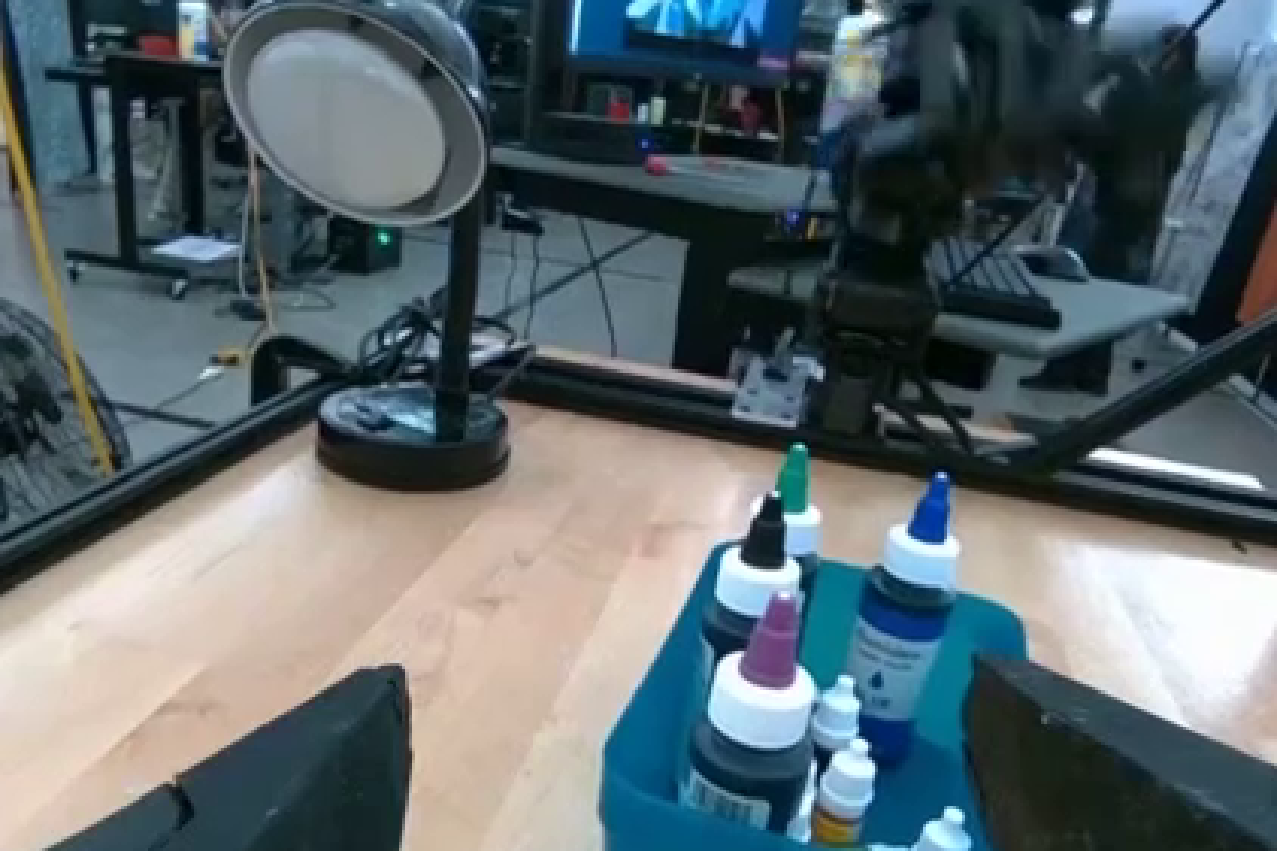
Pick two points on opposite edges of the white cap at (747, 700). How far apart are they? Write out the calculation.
Actual span ≈ 2.8 cm
Endpoints: (711, 691), (805, 715)
Span in pixels = sqrt((805 - 711)^2 + (715 - 691)^2) = 97 px
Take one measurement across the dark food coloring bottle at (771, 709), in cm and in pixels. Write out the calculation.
Actual span ≈ 2.9 cm
Endpoints: (710, 698), (808, 717)
Span in pixels = sqrt((808 - 710)^2 + (717 - 698)^2) = 100 px
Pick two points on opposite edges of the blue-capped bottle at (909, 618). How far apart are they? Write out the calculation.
Actual span ≈ 3.1 cm
Endpoints: (861, 603), (942, 629)
Span in pixels = sqrt((942 - 861)^2 + (629 - 603)^2) = 85 px
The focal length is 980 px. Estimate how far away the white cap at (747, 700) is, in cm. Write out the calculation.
Depth = focal length * actual span / span in pixels = 980 * 2.8 / 97 = 28.3 cm
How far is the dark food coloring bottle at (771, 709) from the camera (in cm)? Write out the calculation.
Depth = focal length * actual span / span in pixels = 980 * 2.9 / 100 = 28.4 cm
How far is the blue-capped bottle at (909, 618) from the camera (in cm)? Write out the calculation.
Depth = focal length * actual span / span in pixels = 980 * 3.1 / 85 = 35.7 cm
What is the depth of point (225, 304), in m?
3.588
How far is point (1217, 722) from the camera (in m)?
0.469
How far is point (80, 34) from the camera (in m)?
3.583
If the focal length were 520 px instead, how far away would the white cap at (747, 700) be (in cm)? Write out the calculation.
Depth = focal length * actual span / span in pixels = 520 * 2.8 / 97 = 15.0 cm
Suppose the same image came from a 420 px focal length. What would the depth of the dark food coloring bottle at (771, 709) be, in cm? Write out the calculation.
Depth = focal length * actual span / span in pixels = 420 * 2.9 / 100 = 12.2 cm
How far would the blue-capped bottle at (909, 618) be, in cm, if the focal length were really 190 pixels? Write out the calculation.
Depth = focal length * actual span / span in pixels = 190 * 3.1 / 85 = 6.9 cm
